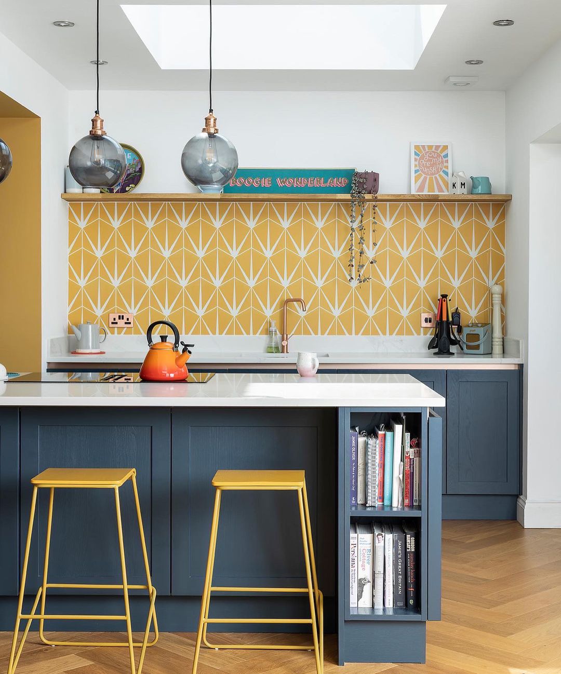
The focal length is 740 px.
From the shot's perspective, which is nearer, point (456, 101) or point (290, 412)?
point (290, 412)

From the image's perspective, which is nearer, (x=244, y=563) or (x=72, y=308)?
(x=244, y=563)

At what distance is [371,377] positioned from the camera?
130 inches

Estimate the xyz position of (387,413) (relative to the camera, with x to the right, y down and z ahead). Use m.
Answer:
(0.40, 0.29, 2.79)

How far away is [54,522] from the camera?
280 centimetres

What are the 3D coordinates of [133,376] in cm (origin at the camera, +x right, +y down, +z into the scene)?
(-66, 18, 333)

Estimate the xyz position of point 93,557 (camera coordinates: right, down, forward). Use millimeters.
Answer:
(-708, 838, 2799)

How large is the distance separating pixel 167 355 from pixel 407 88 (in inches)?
107

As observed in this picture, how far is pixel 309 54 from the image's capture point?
4.41 meters

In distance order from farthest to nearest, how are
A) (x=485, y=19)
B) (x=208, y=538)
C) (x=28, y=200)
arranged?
(x=28, y=200) > (x=485, y=19) > (x=208, y=538)

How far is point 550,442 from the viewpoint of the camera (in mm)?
4277

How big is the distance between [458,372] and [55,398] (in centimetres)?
256

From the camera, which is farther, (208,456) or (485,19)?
(485,19)

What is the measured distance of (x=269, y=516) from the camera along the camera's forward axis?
2793mm

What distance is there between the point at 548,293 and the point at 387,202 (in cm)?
119

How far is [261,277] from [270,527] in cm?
248

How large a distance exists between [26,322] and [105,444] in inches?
75.3

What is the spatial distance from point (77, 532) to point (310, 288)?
2.63 meters

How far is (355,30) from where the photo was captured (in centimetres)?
444

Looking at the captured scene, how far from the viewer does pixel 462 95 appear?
16.0 feet

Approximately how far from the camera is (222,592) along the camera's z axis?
274 cm

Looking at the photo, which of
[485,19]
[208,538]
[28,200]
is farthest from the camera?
[28,200]

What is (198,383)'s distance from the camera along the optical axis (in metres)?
3.04
